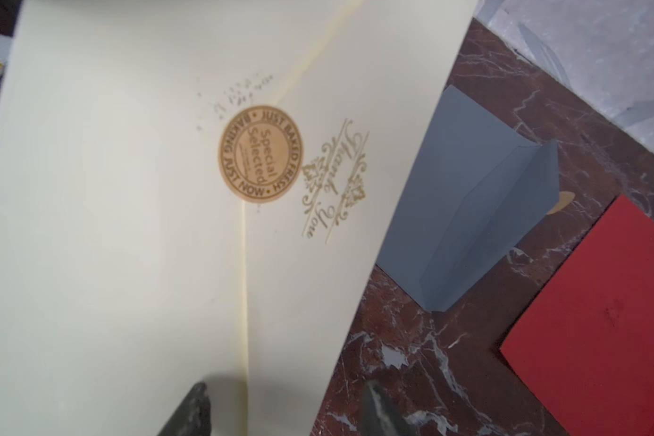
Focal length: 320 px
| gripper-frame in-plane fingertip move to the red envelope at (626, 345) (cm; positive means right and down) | [28.2, 11.9] |
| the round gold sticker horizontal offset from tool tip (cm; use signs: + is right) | -0.7 |
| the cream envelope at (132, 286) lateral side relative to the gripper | left |
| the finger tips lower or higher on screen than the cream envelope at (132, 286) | lower |
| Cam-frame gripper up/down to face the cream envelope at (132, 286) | up |
